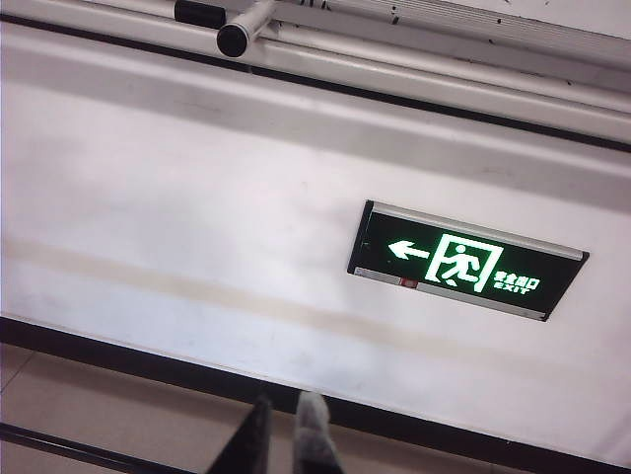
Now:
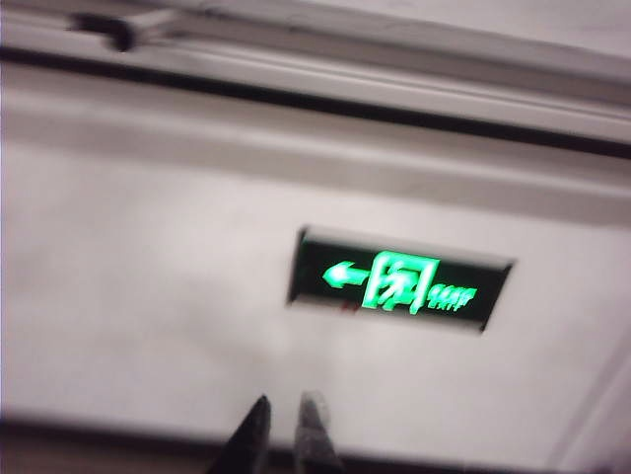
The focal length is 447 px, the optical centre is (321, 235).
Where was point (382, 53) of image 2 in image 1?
[484, 51]
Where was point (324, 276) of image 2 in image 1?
[387, 252]
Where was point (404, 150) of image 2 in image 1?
[484, 131]
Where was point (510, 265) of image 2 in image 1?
[584, 256]
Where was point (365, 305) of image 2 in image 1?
[424, 283]
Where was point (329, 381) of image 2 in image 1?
[381, 350]
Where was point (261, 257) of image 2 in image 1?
[326, 227]
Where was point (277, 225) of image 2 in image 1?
[344, 198]
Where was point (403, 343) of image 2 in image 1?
[459, 322]
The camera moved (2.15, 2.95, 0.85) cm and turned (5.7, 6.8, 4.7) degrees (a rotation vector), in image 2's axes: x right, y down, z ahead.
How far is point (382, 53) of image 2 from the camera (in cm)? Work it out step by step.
In image 1: (484, 51)
Lens distortion: small
With the camera's turn undone = (484, 51) rotated by (-5.7, -6.8, -4.7) degrees = (409, 96)
Shift in y = 96 - 53 = 43 px
Pixels from centre = 96 - 235 = -139 px
Depth = (focal length · move down - pixels from centre · move ahead) / shift = (447 · 2.95 - (-139) · 0.85) / 43 = (1318.65 - (-118.15)) / 43 = 1436.8 / 43 = 33.4 cm
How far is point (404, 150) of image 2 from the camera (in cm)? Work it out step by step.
In image 1: (484, 131)
Lens distortion: small
With the camera's turn undone = (484, 131) rotated by (-5.7, -6.8, -4.7) degrees = (417, 170)
Shift in y = 170 - 150 = 20 px
Pixels from centre = 170 - 235 = -65 px
Depth = (focal length · move down - pixels from centre · move ahead) / shift = (447 · 2.95 - (-65) · 0.85) / 20 = (1318.65 - (-55.25)) / 20 = 1373.9 / 20 = 68.7 cm
